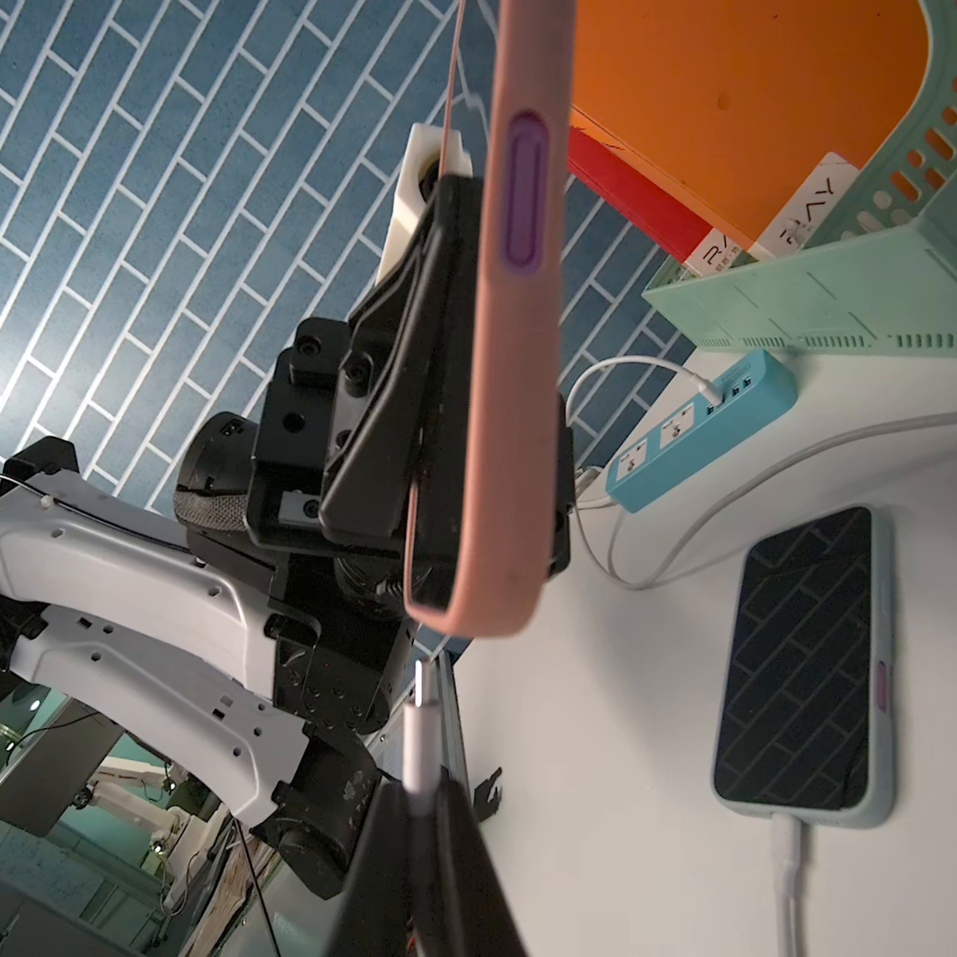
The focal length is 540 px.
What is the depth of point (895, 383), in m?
0.312
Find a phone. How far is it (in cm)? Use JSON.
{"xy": [807, 729], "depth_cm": 23.0}
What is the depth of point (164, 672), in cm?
37.7
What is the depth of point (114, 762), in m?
1.139
